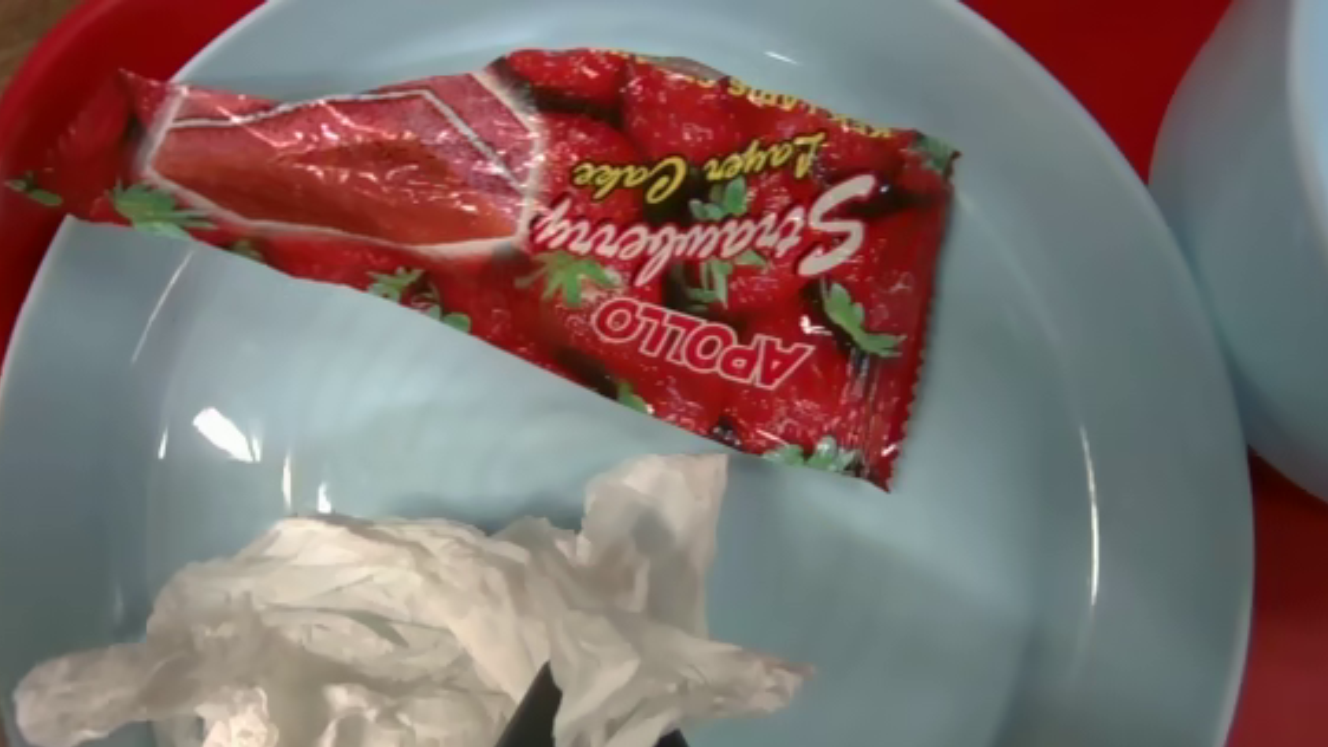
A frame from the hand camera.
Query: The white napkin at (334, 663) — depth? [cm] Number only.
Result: 11.9
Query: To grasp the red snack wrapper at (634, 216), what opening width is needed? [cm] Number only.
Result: 4.4
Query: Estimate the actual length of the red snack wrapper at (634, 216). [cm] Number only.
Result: 13.2
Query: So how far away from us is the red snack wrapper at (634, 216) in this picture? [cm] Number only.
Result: 11.9
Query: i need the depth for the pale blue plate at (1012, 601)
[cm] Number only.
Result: 11.7
